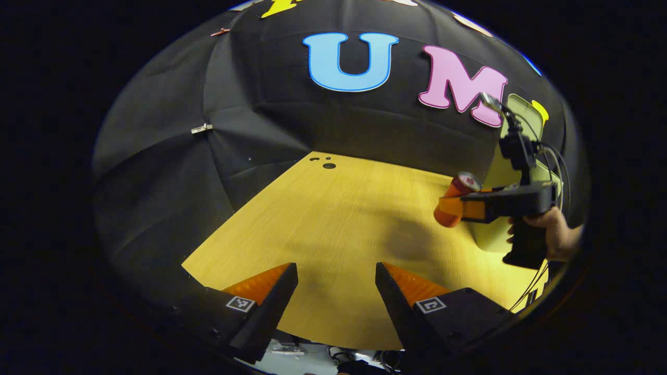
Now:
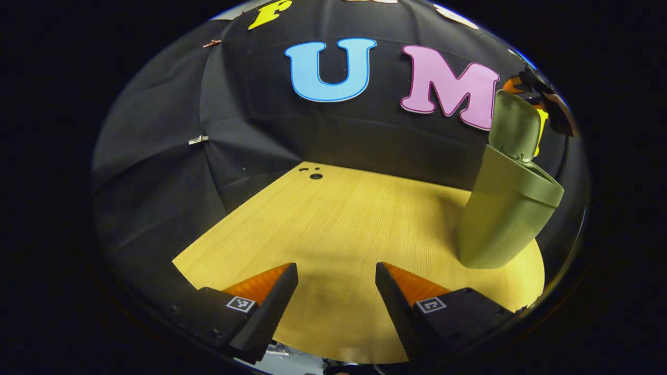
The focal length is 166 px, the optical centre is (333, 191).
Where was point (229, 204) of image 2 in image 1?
[234, 197]
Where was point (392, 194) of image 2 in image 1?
[408, 184]
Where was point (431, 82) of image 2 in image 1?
[448, 80]
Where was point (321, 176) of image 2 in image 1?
[334, 165]
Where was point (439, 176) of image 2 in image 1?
[448, 169]
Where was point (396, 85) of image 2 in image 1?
[415, 80]
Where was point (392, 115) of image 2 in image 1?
[409, 108]
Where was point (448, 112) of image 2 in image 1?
[461, 109]
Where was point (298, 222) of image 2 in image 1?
[324, 212]
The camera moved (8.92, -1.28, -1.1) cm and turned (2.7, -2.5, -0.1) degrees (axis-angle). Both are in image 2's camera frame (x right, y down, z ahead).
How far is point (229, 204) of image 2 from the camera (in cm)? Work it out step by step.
Same point in image 1: (234, 197)
Lens distortion: too large to triangulate
Estimated depth ≈ 78.3 cm
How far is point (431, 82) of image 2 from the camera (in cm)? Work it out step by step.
Same point in image 1: (448, 80)
Lens distortion: too large to triangulate
Estimated depth ≈ 35.0 cm
